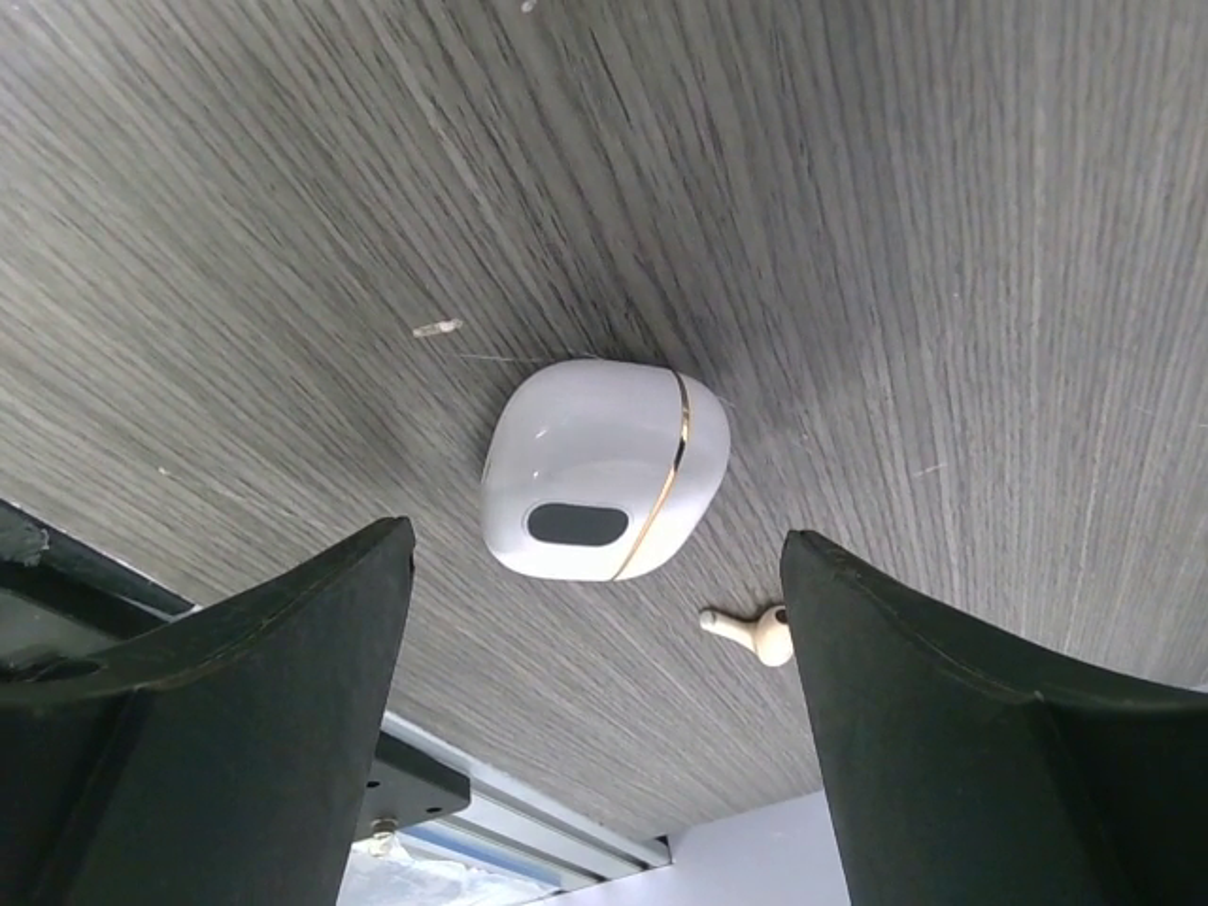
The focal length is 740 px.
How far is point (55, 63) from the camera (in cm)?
9.1
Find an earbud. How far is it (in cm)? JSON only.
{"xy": [765, 637], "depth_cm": 21.9}
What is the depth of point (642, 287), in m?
0.130
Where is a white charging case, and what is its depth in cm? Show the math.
Position in the image: (610, 452)
Edge pixels: (487, 456), (715, 489)
Apparent size = sqrt((715 - 487)**2 + (489 - 456)**2) = 230 px
Actual size ~ 4.3 cm
Depth = focal length * actual size / apparent size = 740 * 4.3 / 230 = 13.8 cm
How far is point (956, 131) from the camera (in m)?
0.116
